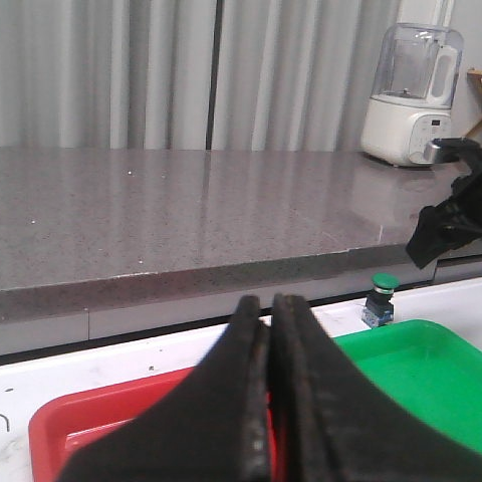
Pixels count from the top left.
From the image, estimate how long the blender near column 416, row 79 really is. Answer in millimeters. 361
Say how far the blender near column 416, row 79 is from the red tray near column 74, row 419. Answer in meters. 1.157
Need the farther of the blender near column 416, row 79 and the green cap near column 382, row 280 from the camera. blender
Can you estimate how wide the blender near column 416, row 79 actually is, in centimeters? 21.5
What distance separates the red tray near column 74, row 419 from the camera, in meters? 0.476
